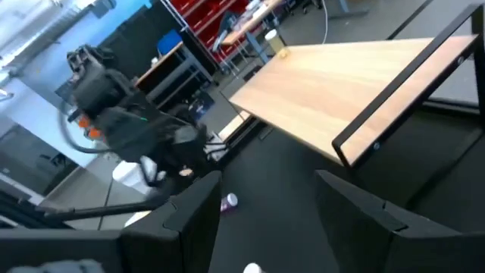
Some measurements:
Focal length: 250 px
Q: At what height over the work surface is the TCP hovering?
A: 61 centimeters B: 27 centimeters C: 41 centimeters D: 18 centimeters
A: B
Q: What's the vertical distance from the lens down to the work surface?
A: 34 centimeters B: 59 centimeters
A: A
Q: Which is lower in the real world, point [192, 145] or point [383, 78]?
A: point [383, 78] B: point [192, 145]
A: A
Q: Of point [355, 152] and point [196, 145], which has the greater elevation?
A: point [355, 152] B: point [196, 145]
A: B
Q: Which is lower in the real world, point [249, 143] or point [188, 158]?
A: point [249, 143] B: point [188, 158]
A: A
